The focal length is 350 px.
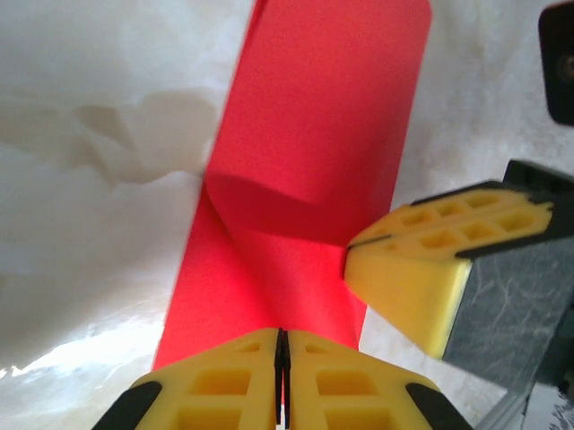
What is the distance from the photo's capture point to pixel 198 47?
0.104 metres

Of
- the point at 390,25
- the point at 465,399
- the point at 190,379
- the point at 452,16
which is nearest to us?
the point at 190,379

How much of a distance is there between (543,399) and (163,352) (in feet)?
0.458

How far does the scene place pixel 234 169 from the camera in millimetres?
120

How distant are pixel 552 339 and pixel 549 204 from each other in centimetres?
4.2

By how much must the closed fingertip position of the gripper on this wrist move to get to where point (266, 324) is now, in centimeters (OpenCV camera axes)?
(-0.7, 0.9, 5.0)

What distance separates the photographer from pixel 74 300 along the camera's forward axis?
0.095 metres

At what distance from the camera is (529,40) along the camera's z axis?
0.278m

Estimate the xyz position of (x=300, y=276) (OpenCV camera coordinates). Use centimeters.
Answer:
(0.8, 2.3, 13.8)

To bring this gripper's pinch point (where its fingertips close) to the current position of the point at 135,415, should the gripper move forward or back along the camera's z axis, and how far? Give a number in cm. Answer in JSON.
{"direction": "back", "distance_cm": 3.9}

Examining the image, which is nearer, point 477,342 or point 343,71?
point 477,342

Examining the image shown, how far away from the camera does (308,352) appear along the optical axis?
7.7cm

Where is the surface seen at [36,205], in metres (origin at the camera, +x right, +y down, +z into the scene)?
(-0.059, -0.003, 0.085)

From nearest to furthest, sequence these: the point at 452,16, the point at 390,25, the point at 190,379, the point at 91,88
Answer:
1. the point at 190,379
2. the point at 91,88
3. the point at 390,25
4. the point at 452,16

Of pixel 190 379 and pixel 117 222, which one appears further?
pixel 117 222

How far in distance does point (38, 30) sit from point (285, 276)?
0.104 meters

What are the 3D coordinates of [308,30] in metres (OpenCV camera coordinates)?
(0.010, -0.069, 0.130)

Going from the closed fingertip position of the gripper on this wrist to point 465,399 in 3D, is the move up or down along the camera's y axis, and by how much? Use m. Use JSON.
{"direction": "down", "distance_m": 0.149}

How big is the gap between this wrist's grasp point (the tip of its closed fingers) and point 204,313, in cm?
4.1

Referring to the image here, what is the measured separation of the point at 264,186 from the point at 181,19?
59 mm

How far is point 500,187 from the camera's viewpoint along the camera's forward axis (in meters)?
0.133

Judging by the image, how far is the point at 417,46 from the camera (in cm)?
17.7

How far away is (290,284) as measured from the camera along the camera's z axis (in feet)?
0.450

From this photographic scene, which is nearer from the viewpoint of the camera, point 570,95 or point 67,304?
point 67,304

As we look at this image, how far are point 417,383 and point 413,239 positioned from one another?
6.0 centimetres

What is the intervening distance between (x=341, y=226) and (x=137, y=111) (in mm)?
102

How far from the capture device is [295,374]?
67mm
